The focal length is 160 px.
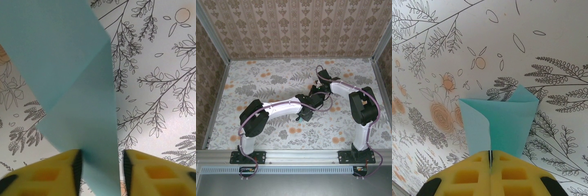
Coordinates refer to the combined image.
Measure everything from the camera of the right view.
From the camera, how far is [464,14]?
0.112 metres

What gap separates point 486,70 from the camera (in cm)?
12.1

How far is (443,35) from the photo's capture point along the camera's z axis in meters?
0.132

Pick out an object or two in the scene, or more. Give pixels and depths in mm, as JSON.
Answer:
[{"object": "sheet", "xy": [507, 122], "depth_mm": 123}]

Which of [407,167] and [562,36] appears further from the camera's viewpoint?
[407,167]

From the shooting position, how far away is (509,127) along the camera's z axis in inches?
4.86

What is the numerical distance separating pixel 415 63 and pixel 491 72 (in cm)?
10.1

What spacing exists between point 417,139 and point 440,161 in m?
0.055

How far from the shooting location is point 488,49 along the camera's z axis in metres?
0.113

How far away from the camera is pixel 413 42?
0.160m

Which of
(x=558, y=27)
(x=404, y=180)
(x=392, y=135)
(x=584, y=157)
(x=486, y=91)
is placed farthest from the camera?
(x=404, y=180)

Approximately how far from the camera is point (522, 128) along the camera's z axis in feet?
0.394

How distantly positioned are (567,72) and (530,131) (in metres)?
0.053

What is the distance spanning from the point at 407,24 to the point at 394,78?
9.5cm

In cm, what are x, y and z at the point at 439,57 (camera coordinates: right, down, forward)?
(-4.7, -3.7, 14.7)

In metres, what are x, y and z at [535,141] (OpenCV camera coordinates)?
(0.035, 0.034, 0.122)

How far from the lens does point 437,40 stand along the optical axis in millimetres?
139

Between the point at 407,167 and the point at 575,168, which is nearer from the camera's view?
the point at 575,168
